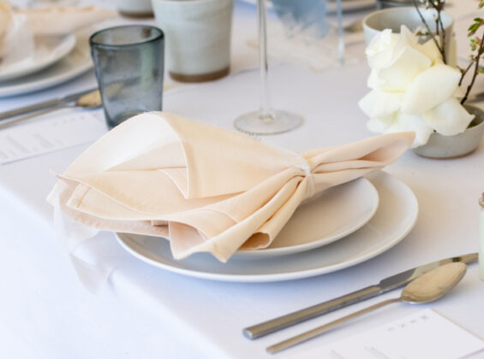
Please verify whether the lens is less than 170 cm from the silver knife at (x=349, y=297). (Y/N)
Y
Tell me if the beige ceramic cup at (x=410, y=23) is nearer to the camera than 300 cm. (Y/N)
Y
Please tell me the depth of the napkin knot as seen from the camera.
about 95.0 cm
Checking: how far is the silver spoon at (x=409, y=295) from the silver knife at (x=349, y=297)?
about 4.7 cm
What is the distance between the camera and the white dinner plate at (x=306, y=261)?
about 89.9 cm
